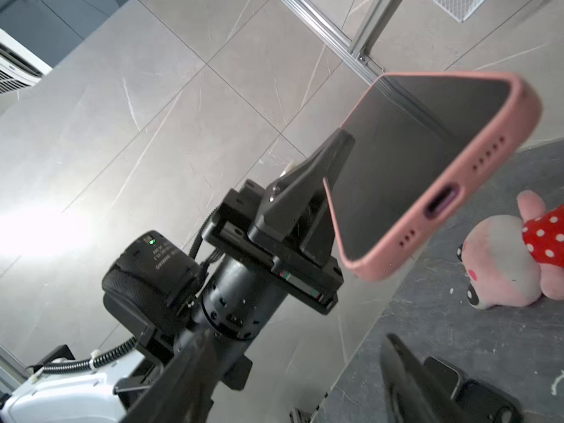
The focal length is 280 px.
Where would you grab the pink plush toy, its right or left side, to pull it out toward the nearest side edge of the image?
Right.
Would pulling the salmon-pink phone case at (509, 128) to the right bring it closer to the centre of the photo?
No.
